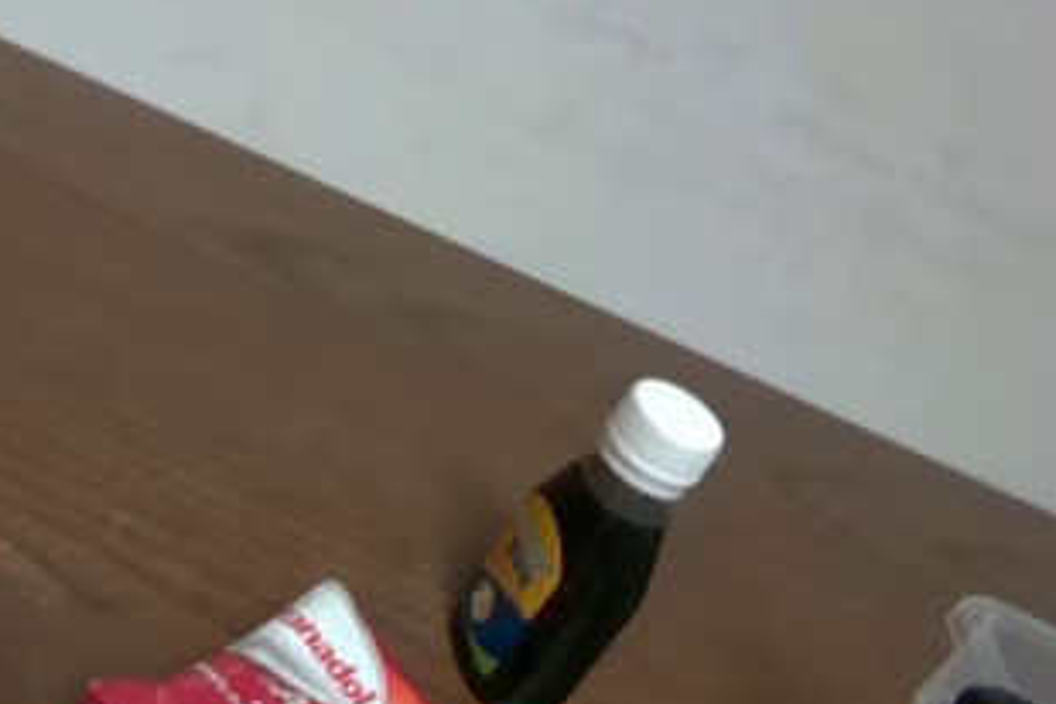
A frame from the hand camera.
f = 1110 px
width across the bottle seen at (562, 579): 42 millimetres
